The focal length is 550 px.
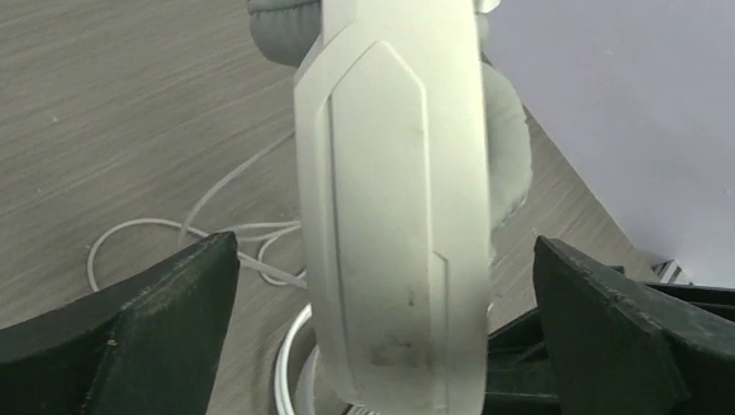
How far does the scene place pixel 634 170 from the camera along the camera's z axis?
2.468ft

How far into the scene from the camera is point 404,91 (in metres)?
0.125

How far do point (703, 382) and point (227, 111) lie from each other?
1.823ft

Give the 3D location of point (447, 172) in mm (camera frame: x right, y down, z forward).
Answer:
(18, -8, 123)

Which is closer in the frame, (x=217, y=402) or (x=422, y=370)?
(x=422, y=370)

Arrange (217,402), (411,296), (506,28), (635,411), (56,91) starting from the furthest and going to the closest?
(506,28) > (56,91) > (217,402) > (411,296) > (635,411)

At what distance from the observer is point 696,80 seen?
0.639 metres

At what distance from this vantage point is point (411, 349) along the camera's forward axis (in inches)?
5.33

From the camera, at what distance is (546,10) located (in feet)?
2.378

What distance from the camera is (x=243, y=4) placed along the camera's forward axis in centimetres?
63.7

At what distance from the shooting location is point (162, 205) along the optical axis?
512mm

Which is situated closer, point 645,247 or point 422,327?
point 422,327

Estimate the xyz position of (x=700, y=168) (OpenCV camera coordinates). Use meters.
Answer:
(0.434, -0.050, 0.689)

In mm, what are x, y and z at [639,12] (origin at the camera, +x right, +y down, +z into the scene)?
(335, -241, 644)

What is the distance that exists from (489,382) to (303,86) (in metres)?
0.119

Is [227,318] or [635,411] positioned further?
[227,318]

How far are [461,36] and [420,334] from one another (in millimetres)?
72

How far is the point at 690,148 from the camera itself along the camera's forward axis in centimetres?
68.4

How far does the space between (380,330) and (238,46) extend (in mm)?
543

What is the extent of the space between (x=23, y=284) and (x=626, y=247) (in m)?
0.720

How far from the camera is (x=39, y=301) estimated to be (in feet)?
1.456

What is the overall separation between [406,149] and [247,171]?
457mm

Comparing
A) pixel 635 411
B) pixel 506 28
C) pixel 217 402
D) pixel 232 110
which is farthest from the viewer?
pixel 506 28
